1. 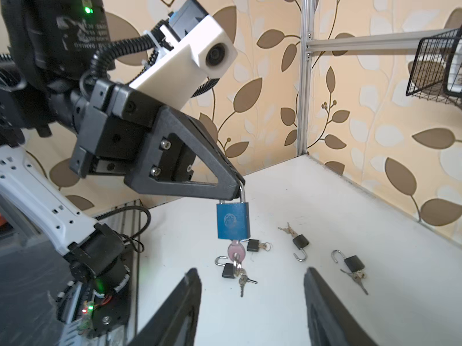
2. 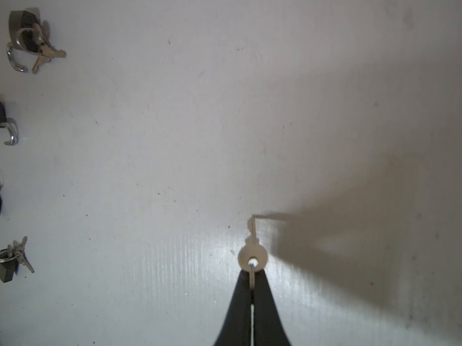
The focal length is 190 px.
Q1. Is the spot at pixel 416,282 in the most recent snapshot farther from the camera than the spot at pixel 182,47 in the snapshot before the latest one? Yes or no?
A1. no

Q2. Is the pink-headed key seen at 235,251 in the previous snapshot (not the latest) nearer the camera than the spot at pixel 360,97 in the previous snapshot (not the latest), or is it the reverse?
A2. the pink-headed key seen at 235,251 in the previous snapshot (not the latest)

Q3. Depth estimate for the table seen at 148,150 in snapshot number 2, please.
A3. 14.8 centimeters

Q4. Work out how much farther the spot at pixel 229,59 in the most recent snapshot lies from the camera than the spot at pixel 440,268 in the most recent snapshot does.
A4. 3.6 centimeters

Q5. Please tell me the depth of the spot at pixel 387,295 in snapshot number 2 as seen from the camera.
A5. 8.3 centimeters

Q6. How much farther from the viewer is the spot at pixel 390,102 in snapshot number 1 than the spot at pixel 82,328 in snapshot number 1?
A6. 8.6 centimeters

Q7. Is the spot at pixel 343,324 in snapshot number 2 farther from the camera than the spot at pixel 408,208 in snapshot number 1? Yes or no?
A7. no

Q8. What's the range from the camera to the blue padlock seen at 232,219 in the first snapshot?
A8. 14.2 centimeters

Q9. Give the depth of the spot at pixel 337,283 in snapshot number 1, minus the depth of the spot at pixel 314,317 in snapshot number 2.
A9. 29.7 centimeters

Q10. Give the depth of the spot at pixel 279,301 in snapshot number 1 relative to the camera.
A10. 39.5 centimeters

